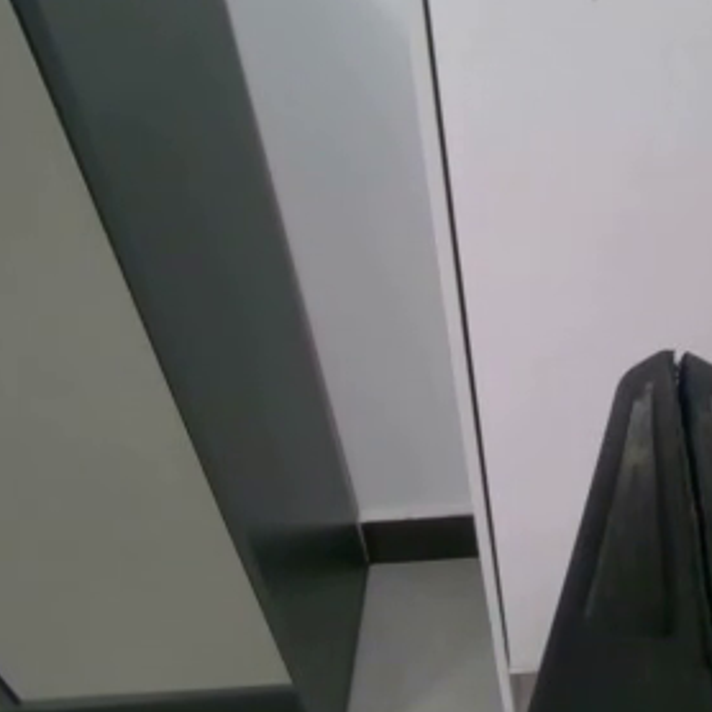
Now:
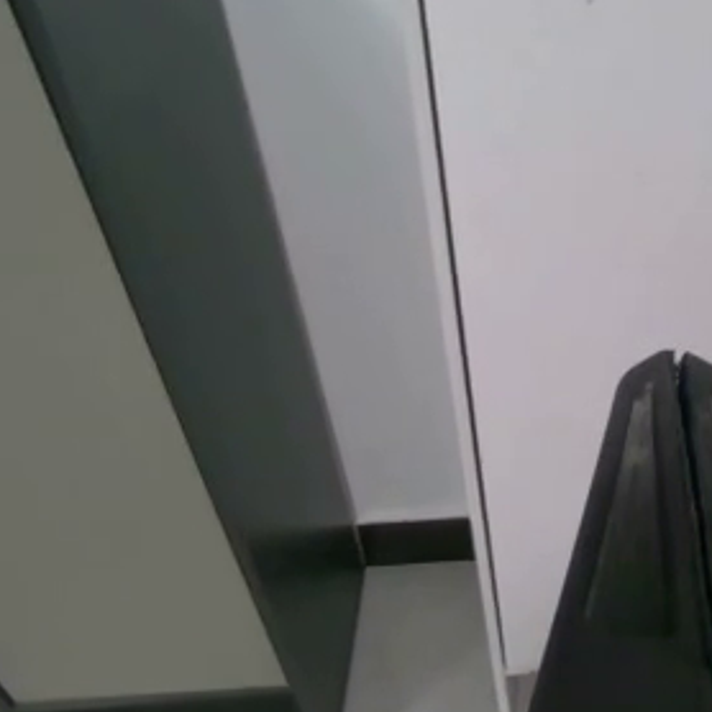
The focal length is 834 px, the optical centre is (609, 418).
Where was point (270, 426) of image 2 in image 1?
[273, 424]
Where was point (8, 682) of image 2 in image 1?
[13, 680]
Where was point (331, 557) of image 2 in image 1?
[335, 554]
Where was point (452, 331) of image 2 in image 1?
[456, 329]
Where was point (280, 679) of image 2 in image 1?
[284, 677]
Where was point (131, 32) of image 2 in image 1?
[134, 28]
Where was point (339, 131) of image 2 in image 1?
[342, 128]
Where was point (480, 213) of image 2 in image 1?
[484, 211]
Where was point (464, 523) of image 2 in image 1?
[468, 520]
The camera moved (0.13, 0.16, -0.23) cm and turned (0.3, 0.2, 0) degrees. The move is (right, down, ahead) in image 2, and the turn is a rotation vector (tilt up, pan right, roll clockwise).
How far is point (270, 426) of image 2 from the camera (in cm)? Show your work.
In image 1: (273, 424)
Lens distortion: small
Without the rotation = (273, 424) rotated by (-0.3, -0.2, 0) degrees = (270, 428)
Parallax in y = 428 − 426 = 2 px, too small to triangulate
Depth by eye ≈ 63.9 cm
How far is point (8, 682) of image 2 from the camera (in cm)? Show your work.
In image 1: (13, 680)
Lens distortion: too large to triangulate
Depth by eye ≈ 62.4 cm
